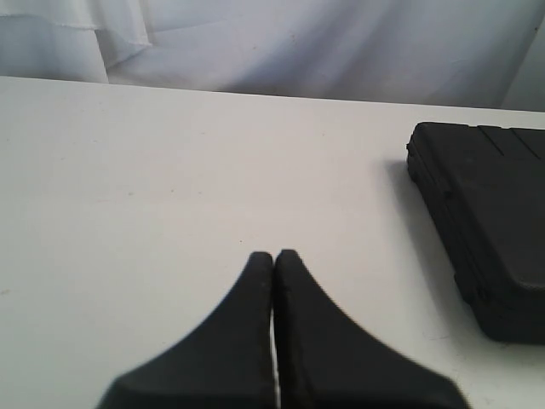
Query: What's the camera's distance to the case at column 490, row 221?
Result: 340 mm
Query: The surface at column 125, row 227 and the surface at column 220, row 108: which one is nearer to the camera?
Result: the surface at column 125, row 227
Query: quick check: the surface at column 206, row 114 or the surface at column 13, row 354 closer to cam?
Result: the surface at column 13, row 354
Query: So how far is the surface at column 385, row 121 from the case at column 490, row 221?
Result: 309 mm
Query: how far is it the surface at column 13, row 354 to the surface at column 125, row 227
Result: 141 mm
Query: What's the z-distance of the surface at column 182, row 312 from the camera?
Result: 324 mm
